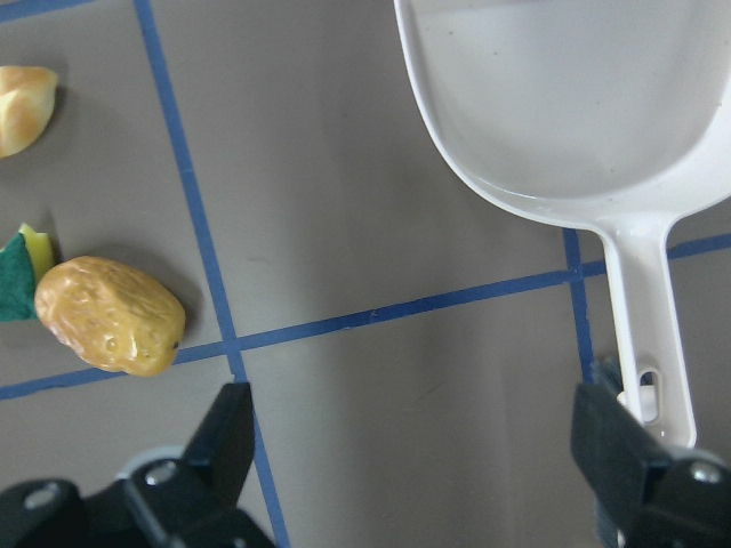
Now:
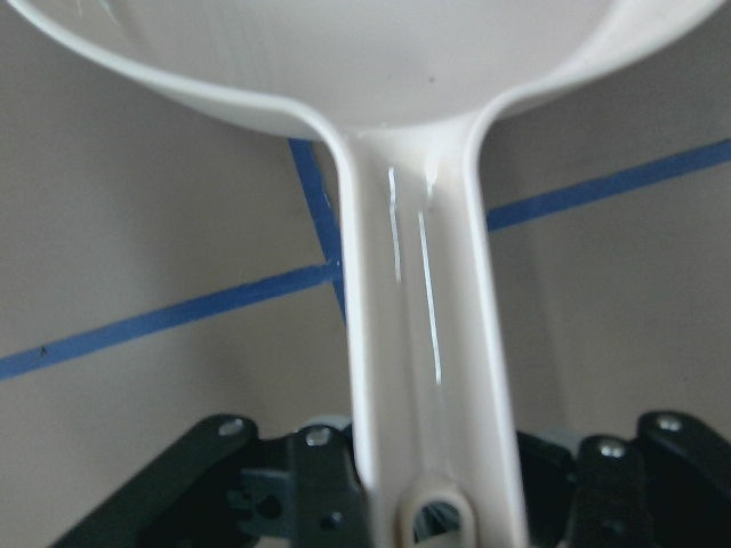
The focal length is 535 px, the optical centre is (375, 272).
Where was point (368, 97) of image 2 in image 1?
[608, 174]
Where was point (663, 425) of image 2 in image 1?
on the gripper
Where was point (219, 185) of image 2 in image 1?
[512, 219]
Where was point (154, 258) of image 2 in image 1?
[465, 260]
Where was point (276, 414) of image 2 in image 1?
[519, 368]
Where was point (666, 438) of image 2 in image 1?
on the gripper
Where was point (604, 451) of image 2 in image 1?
on the gripper
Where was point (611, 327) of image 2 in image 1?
out of view
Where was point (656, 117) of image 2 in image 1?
out of view
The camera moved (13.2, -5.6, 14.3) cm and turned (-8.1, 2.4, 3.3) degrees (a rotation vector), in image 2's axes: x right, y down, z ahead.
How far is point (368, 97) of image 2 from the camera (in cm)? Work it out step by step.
Match in image 1: (608, 174)
Lens distortion: small
Corrected for the turn = (608, 174) rotated by (8.1, -2.4, -3.3) degrees = (582, 83)
Disparity in x = 582 - 368 = 214 px
Pixels from centre = 582 - 375 = 207 px
Depth = (focal length × move right - pixels from centre × move ahead) / disparity = (535 × 13.2 - 207 × 14.3) / 214 = (7062 - 2960.1) / 214 = 4101.9 / 214 = 19.2 cm
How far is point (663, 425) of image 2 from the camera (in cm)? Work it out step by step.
Match in image 1: it moves with the camera, so can't triangulate
Depth ≈ 10.5 cm
